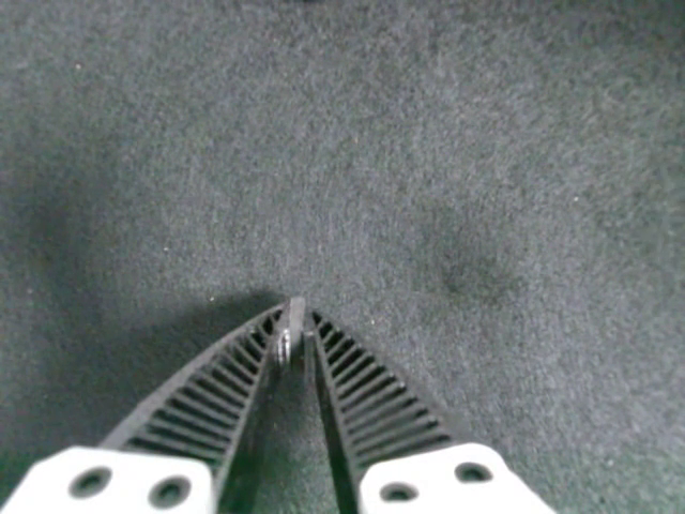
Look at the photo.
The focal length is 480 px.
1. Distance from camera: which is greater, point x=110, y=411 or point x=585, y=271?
point x=110, y=411
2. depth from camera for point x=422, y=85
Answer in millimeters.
about 130 millimeters
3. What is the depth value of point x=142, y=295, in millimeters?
about 143 millimeters
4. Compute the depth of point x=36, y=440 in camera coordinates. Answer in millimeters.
about 146 millimeters
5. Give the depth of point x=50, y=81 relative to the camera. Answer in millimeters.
about 153 millimeters
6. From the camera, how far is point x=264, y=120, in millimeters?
about 139 millimeters
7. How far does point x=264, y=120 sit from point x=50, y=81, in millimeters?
about 73 millimeters
